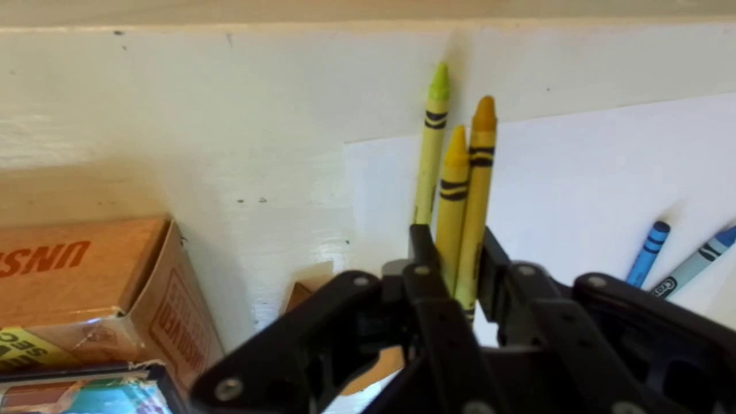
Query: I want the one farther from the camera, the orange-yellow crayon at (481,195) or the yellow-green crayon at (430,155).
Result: The yellow-green crayon.
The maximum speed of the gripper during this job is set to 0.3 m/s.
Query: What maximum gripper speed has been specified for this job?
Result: 0.3 m/s
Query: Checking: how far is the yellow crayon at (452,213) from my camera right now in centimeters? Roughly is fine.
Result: Approximately 14 centimeters.
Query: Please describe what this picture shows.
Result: A black gripper is positioned around upright yellow and orange-toned crayons above a white surface, with a sheet of white paper and two blue crayons to the right and printed boxes at the lower left.
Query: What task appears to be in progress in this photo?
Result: The gripper appears to be picking up or moving crayons.
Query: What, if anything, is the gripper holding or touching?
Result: Yellow and orange-toned crayons
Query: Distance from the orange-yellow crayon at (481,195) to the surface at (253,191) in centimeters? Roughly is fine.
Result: Approximately 10 centimeters.
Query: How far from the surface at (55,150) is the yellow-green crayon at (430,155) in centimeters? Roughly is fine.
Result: Approximately 14 centimeters.
